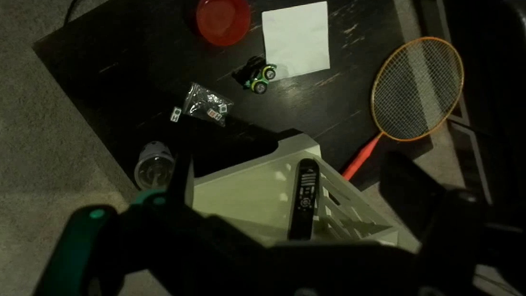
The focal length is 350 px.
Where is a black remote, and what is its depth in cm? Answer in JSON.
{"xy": [306, 195], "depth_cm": 89.0}
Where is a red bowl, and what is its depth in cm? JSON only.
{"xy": [223, 17], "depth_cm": 80.5}
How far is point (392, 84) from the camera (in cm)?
97.5
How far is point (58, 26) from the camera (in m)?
1.116
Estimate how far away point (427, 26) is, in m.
1.381
